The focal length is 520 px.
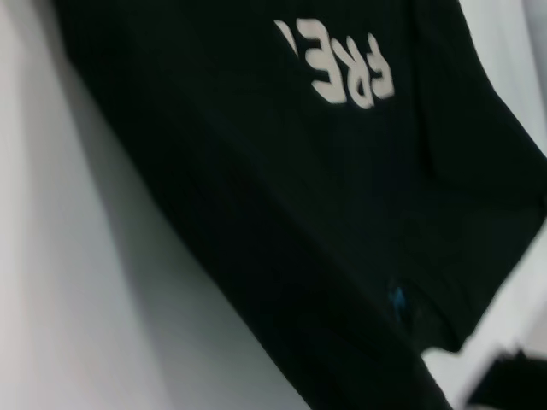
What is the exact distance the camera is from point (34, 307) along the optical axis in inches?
6.63

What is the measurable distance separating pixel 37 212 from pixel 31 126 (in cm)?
3.0

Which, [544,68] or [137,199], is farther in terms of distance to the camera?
[544,68]

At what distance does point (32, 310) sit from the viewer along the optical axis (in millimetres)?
167

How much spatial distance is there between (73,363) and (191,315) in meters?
0.053

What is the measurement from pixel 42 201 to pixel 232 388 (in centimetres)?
11.3

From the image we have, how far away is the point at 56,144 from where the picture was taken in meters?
0.183

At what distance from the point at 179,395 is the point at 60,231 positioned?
8.0 centimetres

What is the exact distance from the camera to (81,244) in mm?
184

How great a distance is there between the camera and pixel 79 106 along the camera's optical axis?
191 millimetres

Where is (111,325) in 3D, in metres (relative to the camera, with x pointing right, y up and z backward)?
(-0.056, -0.042, -0.188)

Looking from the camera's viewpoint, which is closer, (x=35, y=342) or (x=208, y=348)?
(x=35, y=342)

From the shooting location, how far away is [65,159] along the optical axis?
18.4 cm

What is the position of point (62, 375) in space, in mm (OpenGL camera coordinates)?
(-67, -55, -172)

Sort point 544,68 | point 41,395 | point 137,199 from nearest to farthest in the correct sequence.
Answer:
1. point 41,395
2. point 137,199
3. point 544,68

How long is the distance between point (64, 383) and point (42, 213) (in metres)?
0.056

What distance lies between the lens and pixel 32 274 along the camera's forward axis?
0.556 ft

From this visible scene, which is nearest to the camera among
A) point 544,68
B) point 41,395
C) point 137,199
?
point 41,395

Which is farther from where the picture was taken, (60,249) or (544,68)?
(544,68)

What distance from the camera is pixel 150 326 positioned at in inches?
7.90

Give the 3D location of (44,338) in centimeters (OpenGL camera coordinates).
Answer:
(-7.2, -4.2, -16.9)

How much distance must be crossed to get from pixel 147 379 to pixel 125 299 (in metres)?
0.032

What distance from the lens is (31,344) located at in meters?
0.166
